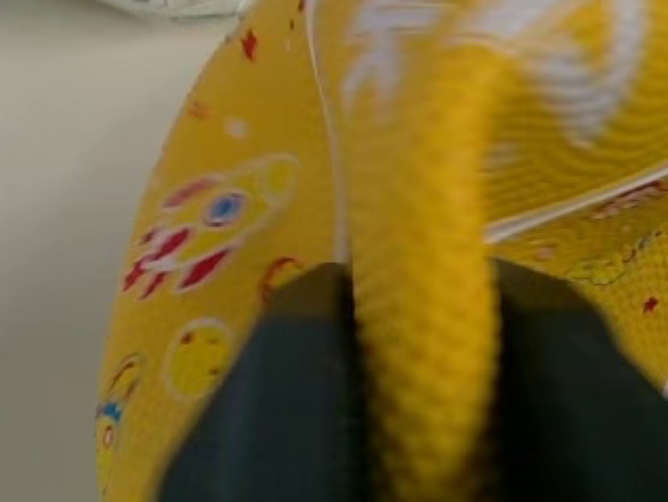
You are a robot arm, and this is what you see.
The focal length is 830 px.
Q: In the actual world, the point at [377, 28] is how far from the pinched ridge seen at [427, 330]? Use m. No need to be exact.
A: 0.03 m
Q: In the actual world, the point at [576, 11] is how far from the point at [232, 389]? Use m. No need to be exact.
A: 0.05 m
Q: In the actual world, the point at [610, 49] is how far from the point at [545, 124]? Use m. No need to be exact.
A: 0.01 m
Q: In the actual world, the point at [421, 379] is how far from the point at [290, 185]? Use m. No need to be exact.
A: 0.06 m
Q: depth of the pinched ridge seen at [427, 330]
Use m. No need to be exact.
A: 0.07 m
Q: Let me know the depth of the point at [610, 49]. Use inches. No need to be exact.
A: 3 in
